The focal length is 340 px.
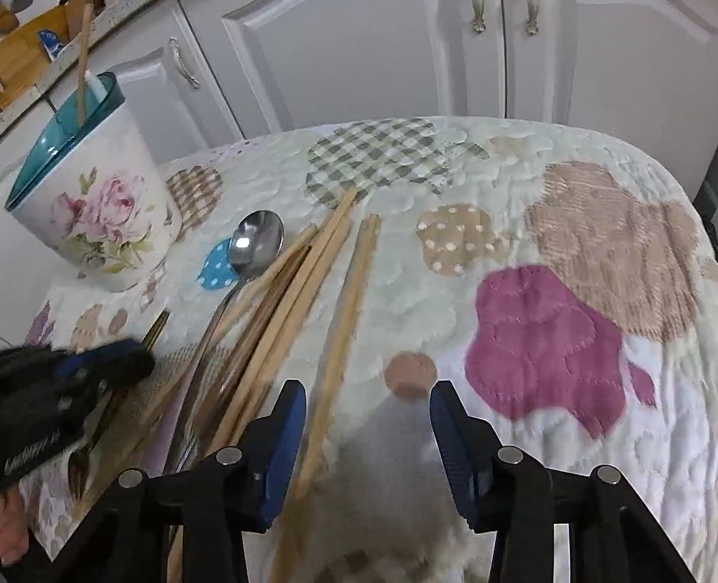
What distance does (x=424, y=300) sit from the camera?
15.7 cm

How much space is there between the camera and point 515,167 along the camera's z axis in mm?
195

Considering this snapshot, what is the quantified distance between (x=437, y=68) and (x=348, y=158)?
0.991ft

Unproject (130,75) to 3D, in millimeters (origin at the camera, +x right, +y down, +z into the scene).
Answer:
(-419, -402, 430)

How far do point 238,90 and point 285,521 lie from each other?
58.3 cm

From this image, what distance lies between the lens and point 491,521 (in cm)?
6.4

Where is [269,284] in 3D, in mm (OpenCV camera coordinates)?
(-48, -4, 181)

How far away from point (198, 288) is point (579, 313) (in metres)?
0.21

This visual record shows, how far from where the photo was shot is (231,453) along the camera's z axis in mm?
74

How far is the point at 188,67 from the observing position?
0.43 meters

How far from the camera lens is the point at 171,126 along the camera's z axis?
53.5cm

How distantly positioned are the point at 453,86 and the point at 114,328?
50.5 cm

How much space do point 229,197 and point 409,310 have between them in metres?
0.17

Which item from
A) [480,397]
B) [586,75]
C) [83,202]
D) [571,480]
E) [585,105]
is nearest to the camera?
[571,480]

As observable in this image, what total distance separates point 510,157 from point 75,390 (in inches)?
11.37

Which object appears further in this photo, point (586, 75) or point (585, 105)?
point (585, 105)

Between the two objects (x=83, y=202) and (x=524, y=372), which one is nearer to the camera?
(x=524, y=372)

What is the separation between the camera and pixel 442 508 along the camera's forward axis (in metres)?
0.10

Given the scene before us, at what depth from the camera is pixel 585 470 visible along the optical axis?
0.10m

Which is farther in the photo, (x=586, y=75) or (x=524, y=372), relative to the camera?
(x=586, y=75)

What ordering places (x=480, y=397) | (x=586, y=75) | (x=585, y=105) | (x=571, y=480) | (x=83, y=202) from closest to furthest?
(x=571, y=480)
(x=480, y=397)
(x=83, y=202)
(x=586, y=75)
(x=585, y=105)

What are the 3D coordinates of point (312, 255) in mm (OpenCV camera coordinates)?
(-24, -19, 179)

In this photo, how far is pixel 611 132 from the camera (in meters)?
0.40
